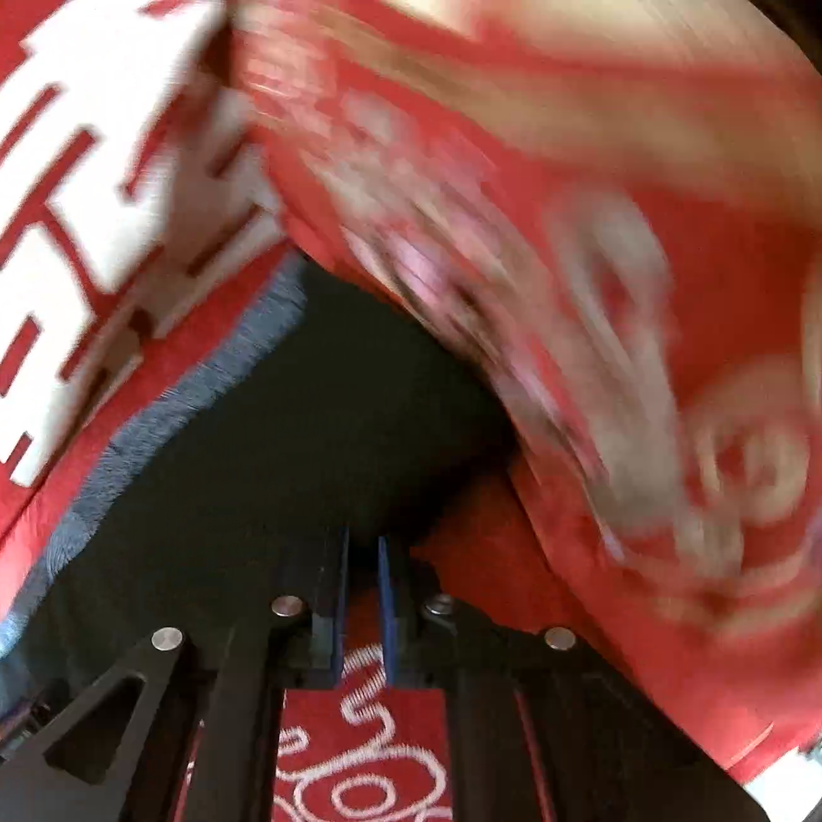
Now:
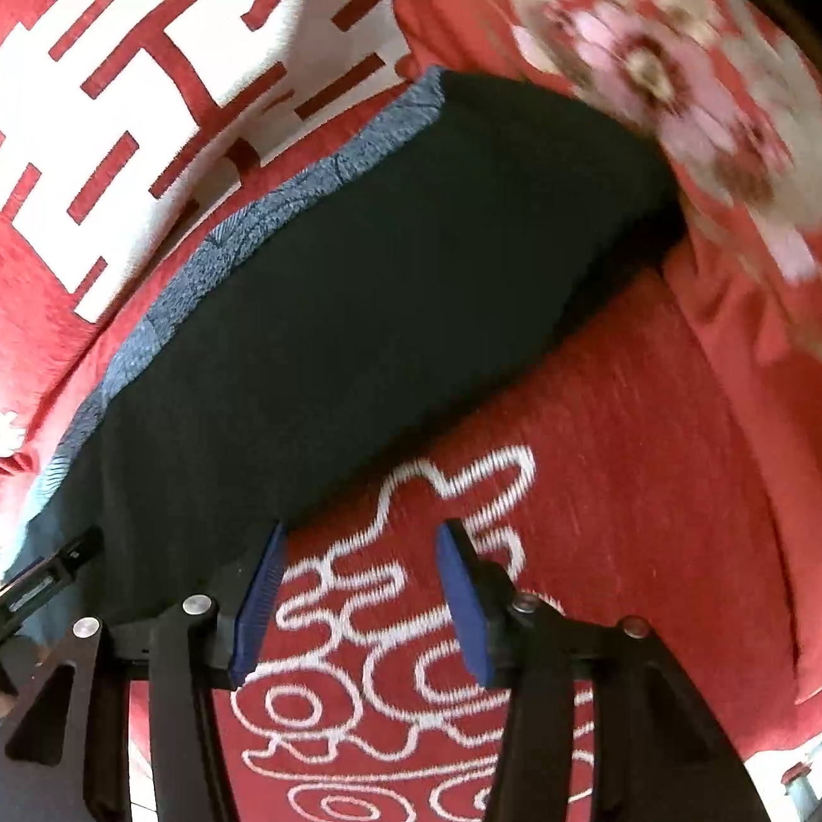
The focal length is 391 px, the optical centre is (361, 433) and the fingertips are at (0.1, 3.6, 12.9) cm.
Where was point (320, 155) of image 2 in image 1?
[203, 349]
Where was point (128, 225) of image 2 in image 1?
[44, 406]
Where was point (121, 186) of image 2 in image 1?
[33, 367]
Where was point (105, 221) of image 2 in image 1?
[23, 398]
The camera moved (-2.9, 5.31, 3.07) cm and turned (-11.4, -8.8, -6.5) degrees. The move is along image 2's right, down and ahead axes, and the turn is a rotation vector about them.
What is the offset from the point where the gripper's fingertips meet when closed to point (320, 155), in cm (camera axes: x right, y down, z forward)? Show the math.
Match in image 1: (203, 349)
Lens distortion: too large to triangulate
Estimated depth ≈ 19.5 cm
Right of the camera ≈ -2.5 cm
Down from the camera ≈ -17.1 cm
Offset = (right, down, depth) - fingertips = (-2.5, -17.1, 19.5) - (0.1, 3.6, 12.9) = (-2.6, -20.7, 6.6) cm
Between the fingers? no
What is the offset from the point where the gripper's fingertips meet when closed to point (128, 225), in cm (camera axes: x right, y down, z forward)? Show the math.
Match in image 1: (44, 406)
Lens distortion: too large to triangulate
Estimated depth ≈ 20.3 cm
Right of the camera ≈ -15.8 cm
Down from the camera ≈ -14.2 cm
Offset = (right, down, depth) - fingertips = (-15.8, -14.2, 20.3) - (0.1, 3.6, 12.9) = (-15.9, -17.8, 7.4) cm
Between the fingers? no
